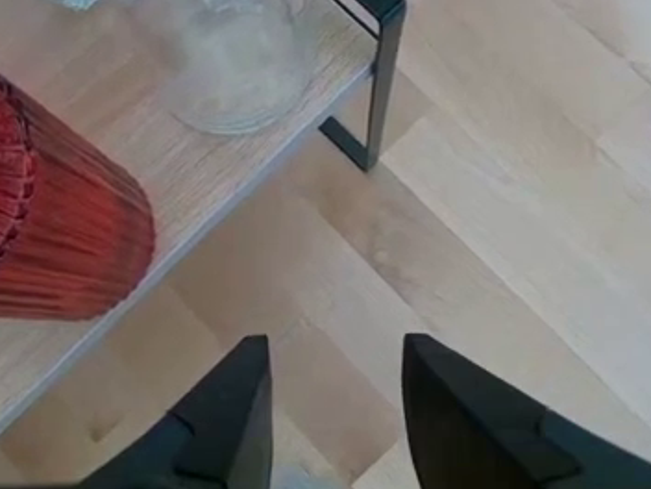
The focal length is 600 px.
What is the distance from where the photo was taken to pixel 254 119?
0.21m

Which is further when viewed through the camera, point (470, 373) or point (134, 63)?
point (134, 63)

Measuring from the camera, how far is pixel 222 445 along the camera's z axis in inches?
2.62

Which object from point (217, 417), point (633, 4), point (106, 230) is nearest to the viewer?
point (217, 417)

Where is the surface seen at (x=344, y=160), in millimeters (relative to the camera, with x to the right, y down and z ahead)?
(11, -50, 365)

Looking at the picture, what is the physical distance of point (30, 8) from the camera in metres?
0.23

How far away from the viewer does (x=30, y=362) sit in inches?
8.09

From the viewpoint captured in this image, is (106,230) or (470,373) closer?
(470,373)

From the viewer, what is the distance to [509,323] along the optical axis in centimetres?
34.7

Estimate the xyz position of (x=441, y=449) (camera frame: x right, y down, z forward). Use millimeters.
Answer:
(16, 28, 83)

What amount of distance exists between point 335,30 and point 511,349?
212mm

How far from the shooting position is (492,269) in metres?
0.35

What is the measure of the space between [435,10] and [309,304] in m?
0.19

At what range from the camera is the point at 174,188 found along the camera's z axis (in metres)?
0.21

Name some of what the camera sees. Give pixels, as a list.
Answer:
- clear vase [215,17]

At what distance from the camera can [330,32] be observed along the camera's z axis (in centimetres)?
21.7

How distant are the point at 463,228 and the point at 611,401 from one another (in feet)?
0.41

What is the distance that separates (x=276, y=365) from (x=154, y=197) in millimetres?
162
